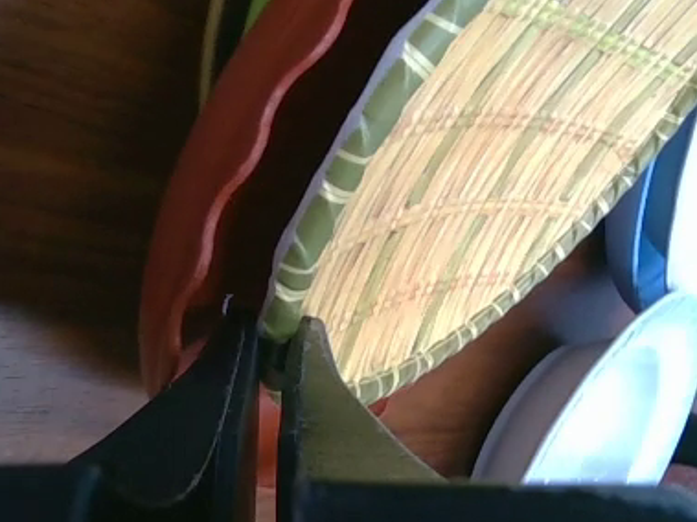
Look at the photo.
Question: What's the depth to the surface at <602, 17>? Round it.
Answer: 7 in

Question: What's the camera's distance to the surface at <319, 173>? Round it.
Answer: 5 in

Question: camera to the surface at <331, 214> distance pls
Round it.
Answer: 5 in

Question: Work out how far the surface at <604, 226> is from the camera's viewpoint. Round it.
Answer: 15 in

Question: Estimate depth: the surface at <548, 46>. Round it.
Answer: 7 in

